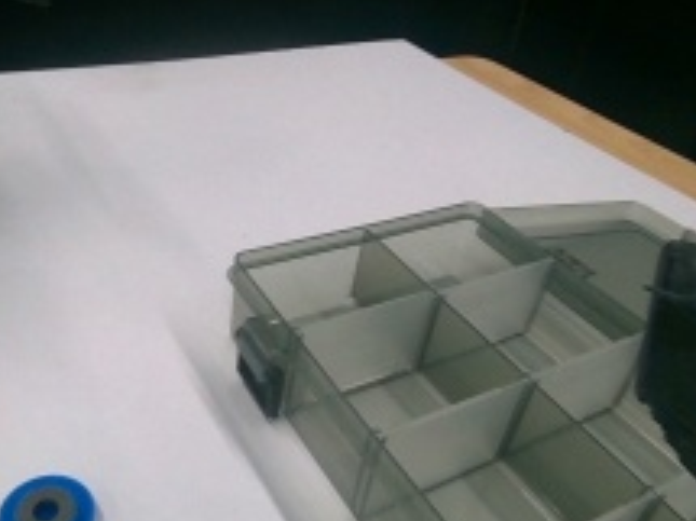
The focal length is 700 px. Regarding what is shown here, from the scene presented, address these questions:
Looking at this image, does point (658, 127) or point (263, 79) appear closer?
point (263, 79)

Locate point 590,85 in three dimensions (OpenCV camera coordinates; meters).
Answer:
(0.488, -0.359, 1.503)

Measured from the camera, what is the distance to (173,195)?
1.243ft

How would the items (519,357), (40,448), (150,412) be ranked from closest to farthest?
(40,448), (150,412), (519,357)

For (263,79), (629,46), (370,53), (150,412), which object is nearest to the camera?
(150,412)

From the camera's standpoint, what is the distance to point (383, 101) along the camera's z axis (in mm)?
537

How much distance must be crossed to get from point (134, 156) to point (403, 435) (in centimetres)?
26.1

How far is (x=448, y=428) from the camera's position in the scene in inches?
9.17

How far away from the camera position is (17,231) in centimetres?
32.7

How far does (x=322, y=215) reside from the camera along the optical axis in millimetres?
388

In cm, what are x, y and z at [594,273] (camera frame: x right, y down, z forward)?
(11.3, 0.5, 35.1)

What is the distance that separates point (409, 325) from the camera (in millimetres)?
278

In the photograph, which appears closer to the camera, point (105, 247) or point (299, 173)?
point (105, 247)

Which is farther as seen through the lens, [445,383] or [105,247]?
[105,247]

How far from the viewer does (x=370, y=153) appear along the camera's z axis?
46.1 cm

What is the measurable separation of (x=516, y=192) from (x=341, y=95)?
0.160 m

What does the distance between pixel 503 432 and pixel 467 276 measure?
0.115 meters

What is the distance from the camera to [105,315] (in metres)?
0.291

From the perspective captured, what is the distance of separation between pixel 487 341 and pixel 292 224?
147mm

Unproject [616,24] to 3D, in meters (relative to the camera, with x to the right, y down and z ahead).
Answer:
(0.510, -0.457, 1.418)

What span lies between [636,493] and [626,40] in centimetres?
138.2

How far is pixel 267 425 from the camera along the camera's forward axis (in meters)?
0.261

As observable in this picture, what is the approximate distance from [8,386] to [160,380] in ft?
0.187
